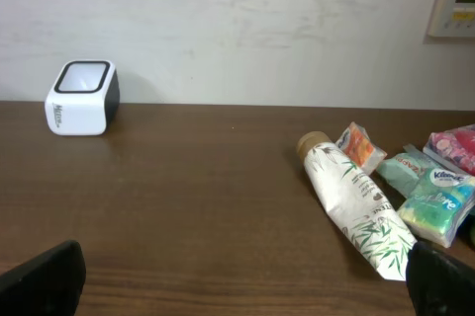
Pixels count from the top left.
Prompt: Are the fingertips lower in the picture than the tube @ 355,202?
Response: Yes.

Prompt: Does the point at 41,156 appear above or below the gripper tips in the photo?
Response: The point at 41,156 appears above the gripper tips in the photo.

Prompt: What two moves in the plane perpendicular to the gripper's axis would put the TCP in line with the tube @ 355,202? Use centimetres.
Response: The sideways and vertical offset from the gripper's axis to the tube @ 355,202 is 11.8 centimetres right and 12.6 centimetres down.

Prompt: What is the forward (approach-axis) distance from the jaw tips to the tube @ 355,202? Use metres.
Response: In the pointing direction, the distance still to close between the jaws and the tube @ 355,202 is 0.208 metres.

